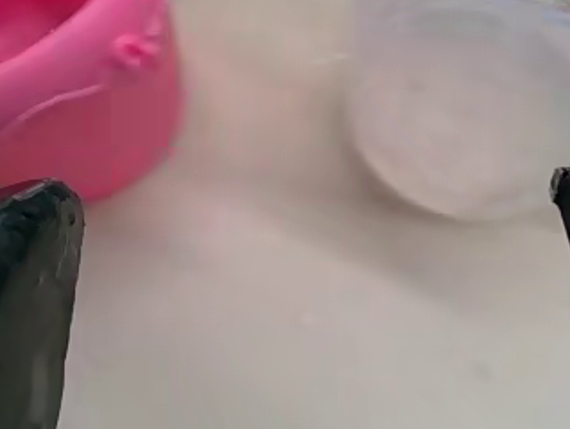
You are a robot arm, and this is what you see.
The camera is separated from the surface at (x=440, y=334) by 20 cm.
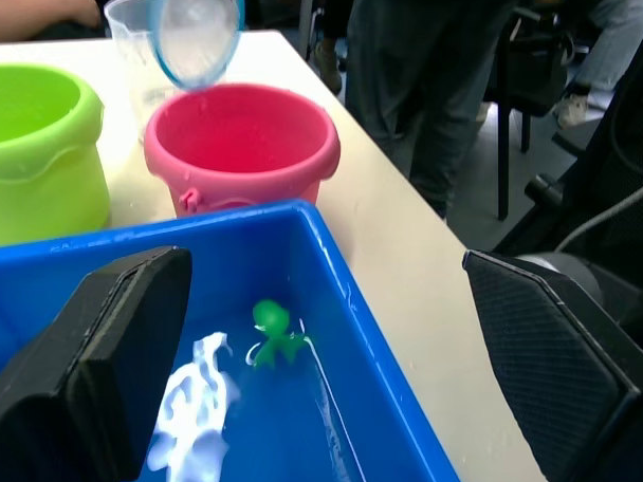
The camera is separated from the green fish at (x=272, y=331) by 20 cm.
